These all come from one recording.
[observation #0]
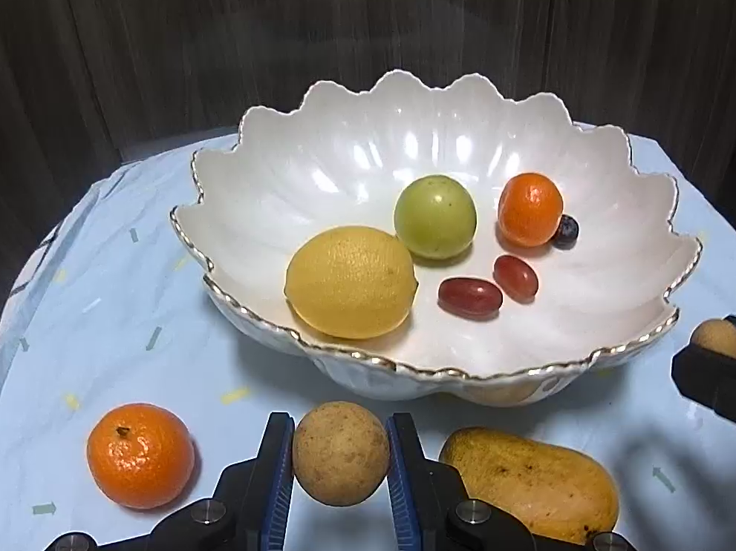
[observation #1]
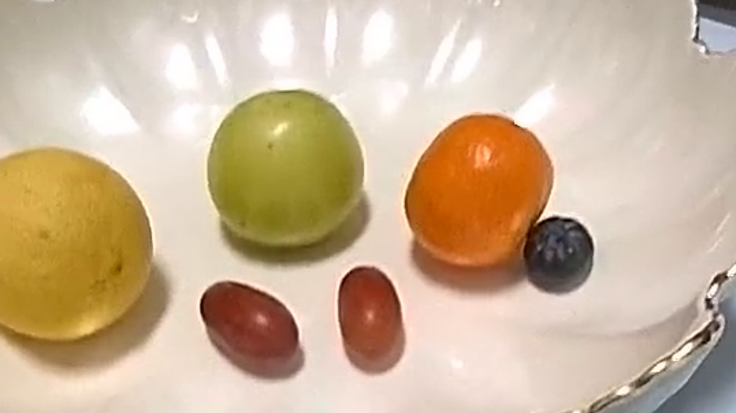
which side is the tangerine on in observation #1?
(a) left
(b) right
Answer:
b
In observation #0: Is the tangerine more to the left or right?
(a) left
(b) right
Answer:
a
